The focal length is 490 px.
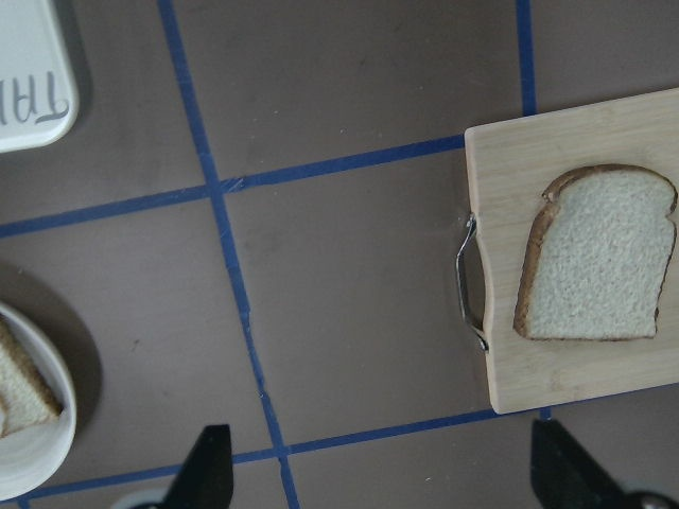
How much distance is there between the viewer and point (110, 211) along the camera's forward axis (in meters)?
0.37

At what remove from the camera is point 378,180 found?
36.8cm

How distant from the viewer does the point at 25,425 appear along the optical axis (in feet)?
1.32

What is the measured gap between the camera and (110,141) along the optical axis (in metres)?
0.35

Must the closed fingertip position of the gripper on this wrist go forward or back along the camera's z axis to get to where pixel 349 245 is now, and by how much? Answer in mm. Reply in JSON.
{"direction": "forward", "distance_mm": 223}

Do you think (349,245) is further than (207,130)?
Yes

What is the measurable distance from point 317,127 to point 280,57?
53mm

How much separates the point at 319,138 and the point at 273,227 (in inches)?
2.98

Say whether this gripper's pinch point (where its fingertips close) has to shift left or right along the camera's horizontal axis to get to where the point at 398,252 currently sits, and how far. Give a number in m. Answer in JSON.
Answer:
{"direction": "right", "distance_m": 0.033}

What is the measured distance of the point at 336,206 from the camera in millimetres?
373

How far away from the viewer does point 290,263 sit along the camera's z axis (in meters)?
0.39

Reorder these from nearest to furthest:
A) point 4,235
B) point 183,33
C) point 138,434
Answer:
1. point 183,33
2. point 4,235
3. point 138,434

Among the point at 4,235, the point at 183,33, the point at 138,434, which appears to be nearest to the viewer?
the point at 183,33

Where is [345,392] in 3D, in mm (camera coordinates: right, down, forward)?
(3, 119, 424)

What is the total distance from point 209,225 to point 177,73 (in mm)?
109

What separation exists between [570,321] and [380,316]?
0.15 meters

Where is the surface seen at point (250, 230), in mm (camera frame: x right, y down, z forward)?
(-69, -18, 377)

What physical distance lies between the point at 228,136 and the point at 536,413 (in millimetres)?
349

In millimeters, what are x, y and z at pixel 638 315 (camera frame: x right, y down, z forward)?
(227, 47, 377)

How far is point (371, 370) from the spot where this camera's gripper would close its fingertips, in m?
0.26

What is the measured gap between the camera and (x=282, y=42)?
13.28 inches

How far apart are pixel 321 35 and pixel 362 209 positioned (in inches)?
4.92

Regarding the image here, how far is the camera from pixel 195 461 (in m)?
0.12

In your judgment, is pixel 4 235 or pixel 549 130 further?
pixel 4 235

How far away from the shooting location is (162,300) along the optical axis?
0.39m

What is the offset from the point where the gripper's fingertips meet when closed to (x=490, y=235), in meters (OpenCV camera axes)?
(0.099, -0.072, 0.208)

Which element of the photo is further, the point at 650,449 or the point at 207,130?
the point at 650,449
